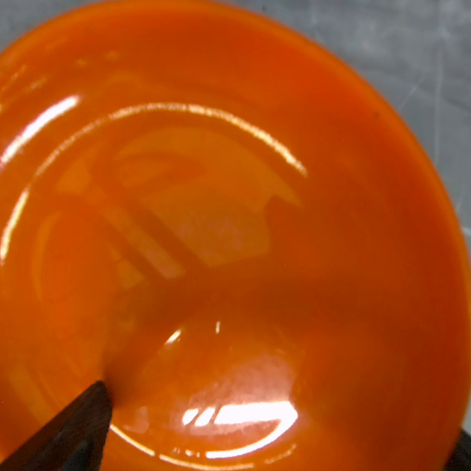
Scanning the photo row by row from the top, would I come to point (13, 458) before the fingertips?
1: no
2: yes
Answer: 1
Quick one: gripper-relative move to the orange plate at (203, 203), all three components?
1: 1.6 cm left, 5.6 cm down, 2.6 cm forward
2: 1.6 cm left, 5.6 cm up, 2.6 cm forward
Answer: 2
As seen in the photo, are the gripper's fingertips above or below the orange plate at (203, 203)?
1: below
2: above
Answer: 1
